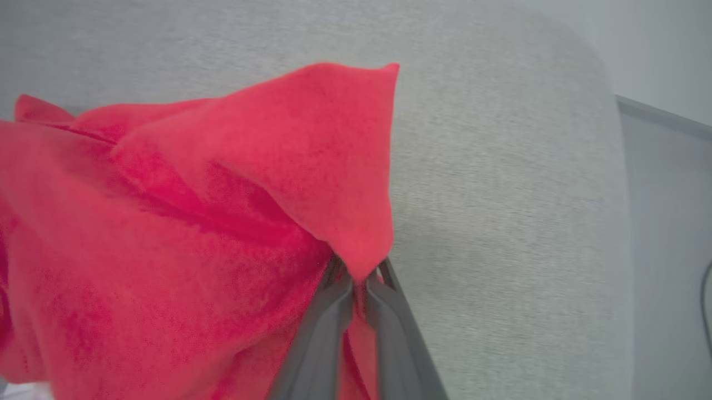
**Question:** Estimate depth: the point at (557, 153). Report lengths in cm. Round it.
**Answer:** 23 centimetres

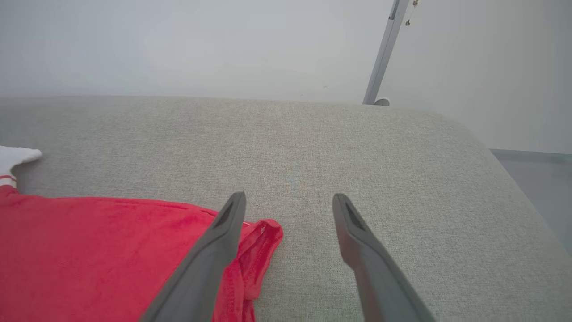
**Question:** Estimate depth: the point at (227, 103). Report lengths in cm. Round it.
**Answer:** 37 centimetres

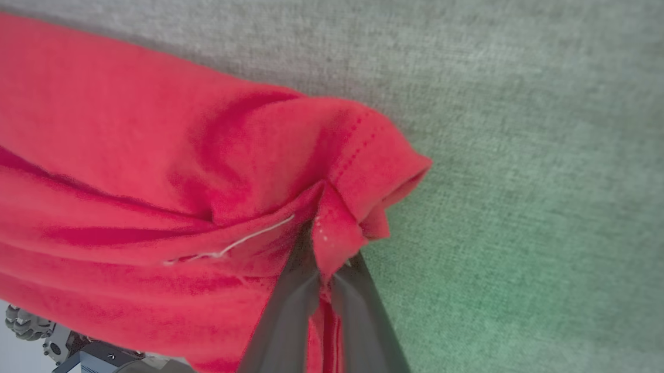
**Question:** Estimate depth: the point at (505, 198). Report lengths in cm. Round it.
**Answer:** 8 centimetres

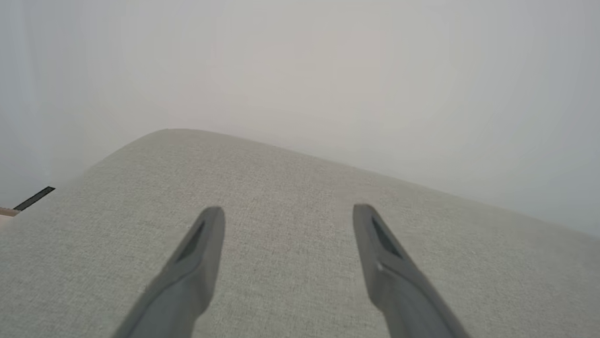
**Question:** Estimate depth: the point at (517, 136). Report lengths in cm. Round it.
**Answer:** 61 centimetres

